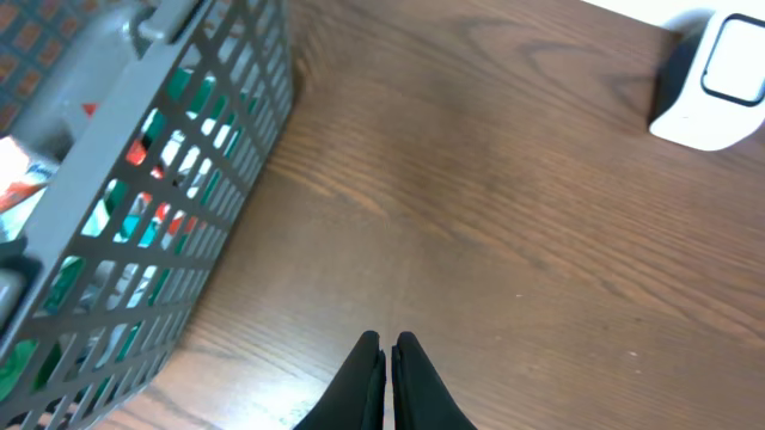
### Right or left: which way to slide the gripper toward the grey plastic lattice basket at pixel (84, 363)?
Left.

### In the wrist-mounted camera's frame, is an up or a down shift needed to point at the grey plastic lattice basket at pixel (84, 363)?
Down.

### What's the approach-axis offset to the grey plastic lattice basket at pixel (84, 363) from the fingertips?
8 cm.

